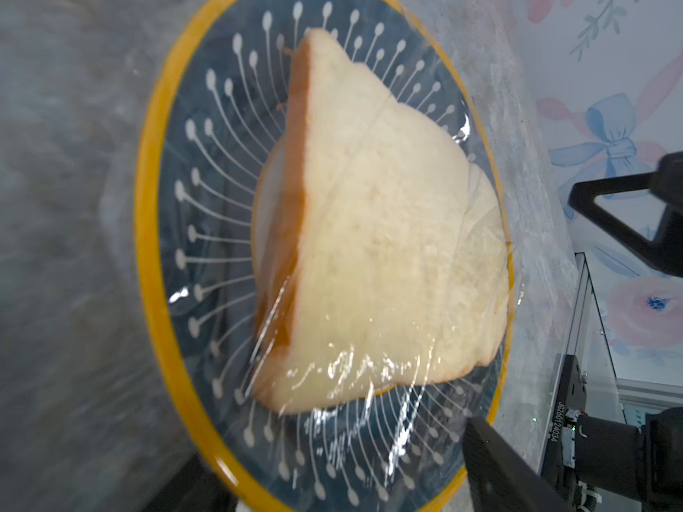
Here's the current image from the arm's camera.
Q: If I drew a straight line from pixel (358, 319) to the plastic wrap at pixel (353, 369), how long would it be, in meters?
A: around 0.014 meters
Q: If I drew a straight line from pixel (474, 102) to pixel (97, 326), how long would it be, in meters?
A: around 0.300 meters
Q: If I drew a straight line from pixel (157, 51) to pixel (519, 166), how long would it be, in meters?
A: around 0.349 meters
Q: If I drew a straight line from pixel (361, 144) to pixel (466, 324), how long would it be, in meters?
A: around 0.082 meters
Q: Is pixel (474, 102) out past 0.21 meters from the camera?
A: yes
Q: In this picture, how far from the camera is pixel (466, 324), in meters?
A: around 0.128 meters
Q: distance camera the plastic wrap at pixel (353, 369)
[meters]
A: around 0.091 meters
